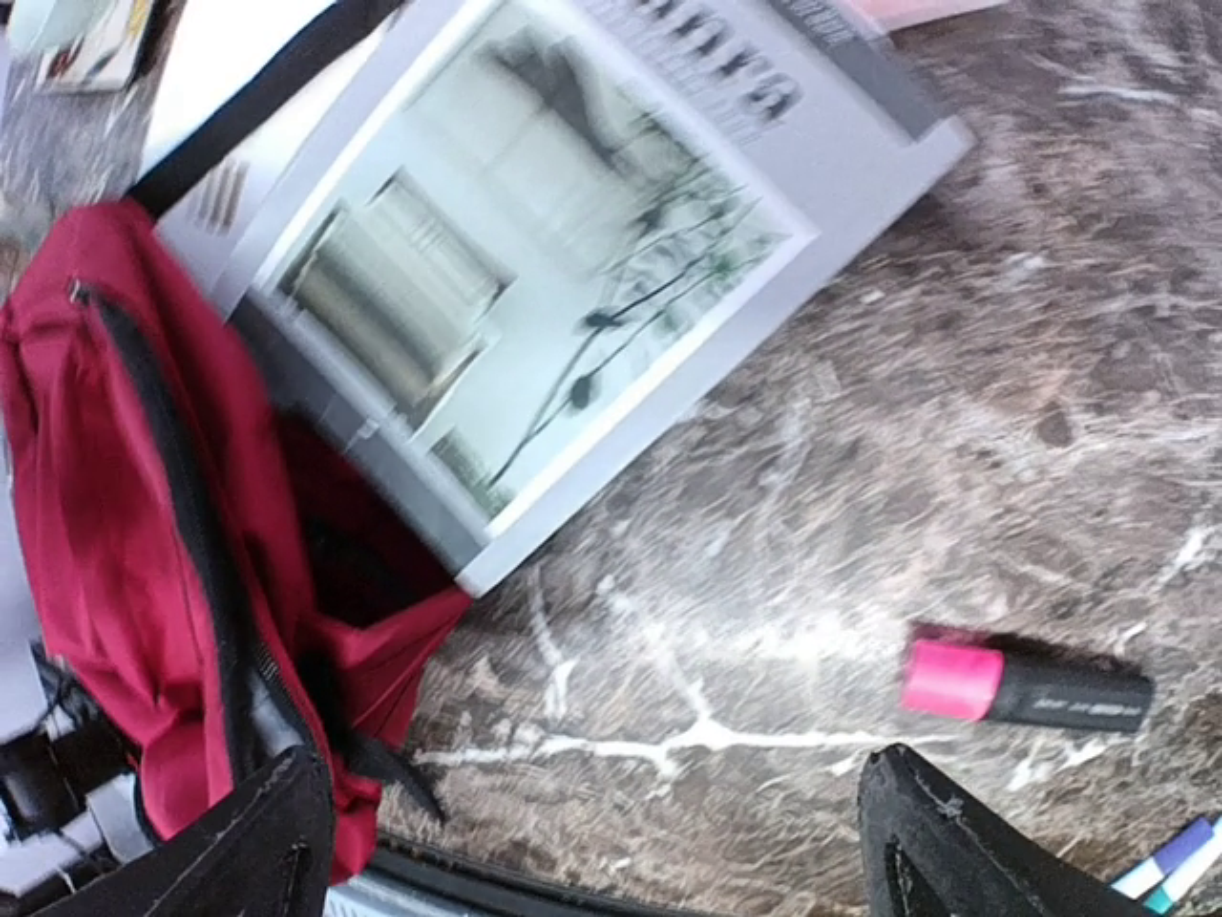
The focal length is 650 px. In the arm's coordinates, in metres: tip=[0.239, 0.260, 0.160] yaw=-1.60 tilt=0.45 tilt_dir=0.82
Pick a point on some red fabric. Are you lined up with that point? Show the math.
Red fabric: at (121, 602)
Spot straight below the gripper: (737, 541)
Error right in the picture ≈ -0.320 m
Error up in the picture ≈ -0.059 m
Picture right, in the arm's axes = (cos(yaw), sin(yaw)) = (cos(-1.60), sin(-1.60)) = (-0.029, -1.000)
Picture up, in the arm's axes = (-sin(yaw), cos(yaw)) = (1.000, -0.029)
Move = error right · picture right + error up · picture up = -0.320 · (-0.029, -1.000) + (-0.059) · (1.000, -0.029) = (-0.050, 0.322) m
Target = tip + move = (0.239, 0.260) + (-0.050, 0.322) = (0.189, 0.582) m
Length of the move = √((-0.050)² + 0.322²) = 0.326 m
Lined up (within 0.02 m)? 0.326 ≥ 0.02, so no
